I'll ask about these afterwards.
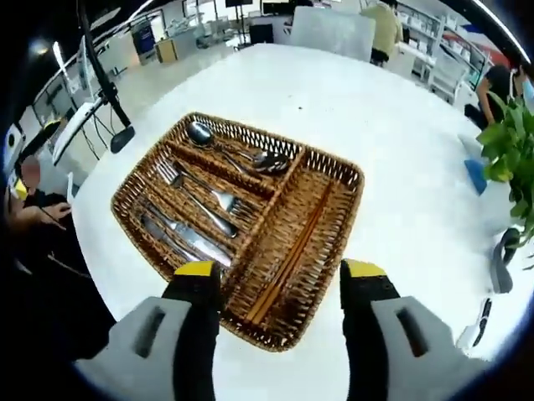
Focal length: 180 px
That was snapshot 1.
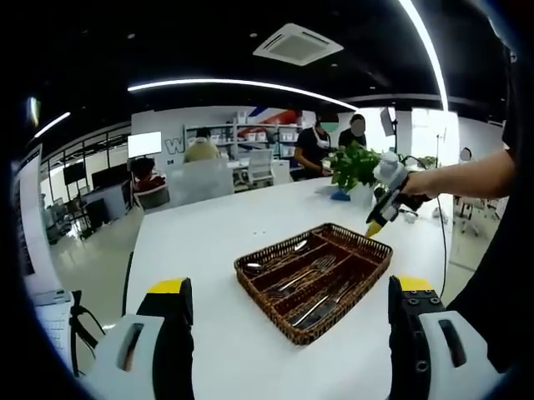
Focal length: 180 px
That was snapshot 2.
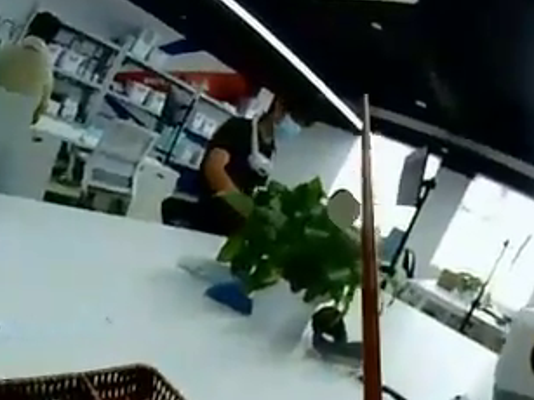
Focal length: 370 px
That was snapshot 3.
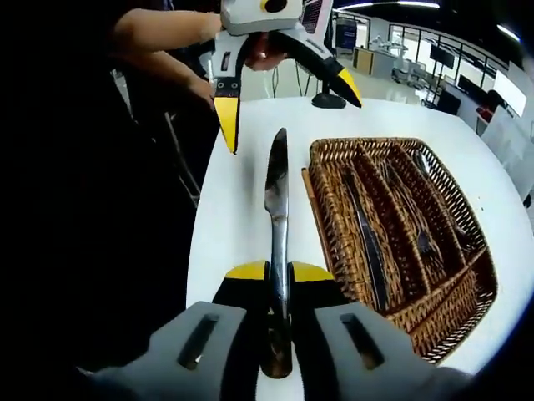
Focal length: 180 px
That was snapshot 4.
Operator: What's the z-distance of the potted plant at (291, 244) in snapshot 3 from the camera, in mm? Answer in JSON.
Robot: {"value_mm": 709}
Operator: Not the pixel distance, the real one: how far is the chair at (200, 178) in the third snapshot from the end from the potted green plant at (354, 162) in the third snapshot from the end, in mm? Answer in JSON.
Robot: {"value_mm": 956}
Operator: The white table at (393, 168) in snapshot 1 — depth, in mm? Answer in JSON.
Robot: {"value_mm": 282}
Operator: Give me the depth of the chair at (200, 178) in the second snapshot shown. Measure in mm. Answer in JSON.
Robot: {"value_mm": 1083}
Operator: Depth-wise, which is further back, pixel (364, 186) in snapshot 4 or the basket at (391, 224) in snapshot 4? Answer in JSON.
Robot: {"value": "pixel (364, 186) in snapshot 4"}
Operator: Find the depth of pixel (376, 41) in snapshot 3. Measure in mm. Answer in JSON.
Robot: {"value_mm": 3421}
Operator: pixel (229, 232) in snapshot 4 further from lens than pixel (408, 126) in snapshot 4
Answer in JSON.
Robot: {"value": false}
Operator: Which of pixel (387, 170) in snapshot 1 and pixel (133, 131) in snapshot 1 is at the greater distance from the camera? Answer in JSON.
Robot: {"value": "pixel (133, 131) in snapshot 1"}
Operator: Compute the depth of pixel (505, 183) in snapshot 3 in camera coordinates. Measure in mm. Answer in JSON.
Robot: {"value_mm": 4589}
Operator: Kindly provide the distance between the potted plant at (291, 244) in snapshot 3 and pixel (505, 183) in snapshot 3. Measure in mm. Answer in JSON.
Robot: {"value_mm": 5178}
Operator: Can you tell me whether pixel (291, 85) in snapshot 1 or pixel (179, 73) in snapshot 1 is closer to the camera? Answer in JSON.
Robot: {"value": "pixel (291, 85) in snapshot 1"}
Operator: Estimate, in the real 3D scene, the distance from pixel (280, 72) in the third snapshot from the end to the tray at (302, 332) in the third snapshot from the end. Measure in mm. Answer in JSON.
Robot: {"value_mm": 4089}
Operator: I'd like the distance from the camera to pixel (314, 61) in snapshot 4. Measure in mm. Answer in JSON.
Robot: {"value_mm": 161}
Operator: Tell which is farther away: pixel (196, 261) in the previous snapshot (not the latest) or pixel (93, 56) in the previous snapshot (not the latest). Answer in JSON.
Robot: {"value": "pixel (93, 56) in the previous snapshot (not the latest)"}
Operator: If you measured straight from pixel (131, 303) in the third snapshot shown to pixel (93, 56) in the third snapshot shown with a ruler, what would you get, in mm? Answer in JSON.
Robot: {"value_mm": 4501}
